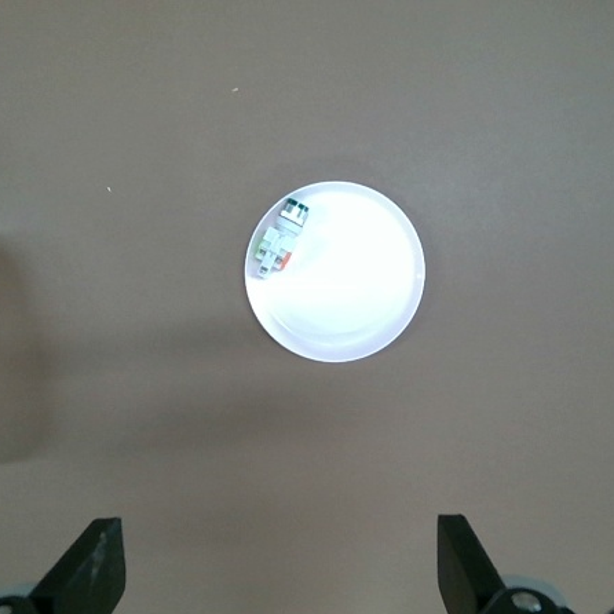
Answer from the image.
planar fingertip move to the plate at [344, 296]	46 mm to the right, 51 mm up
